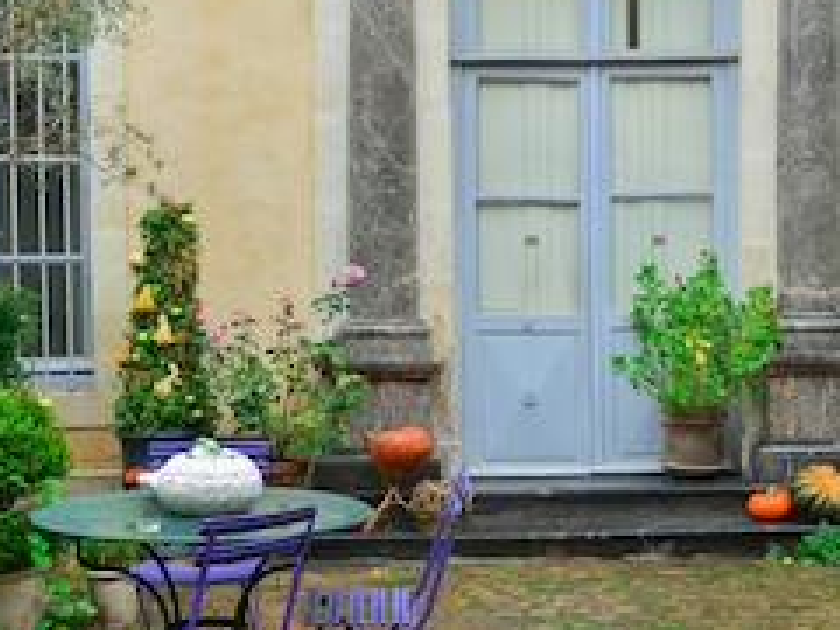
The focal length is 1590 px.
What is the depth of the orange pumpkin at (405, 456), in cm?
758.0
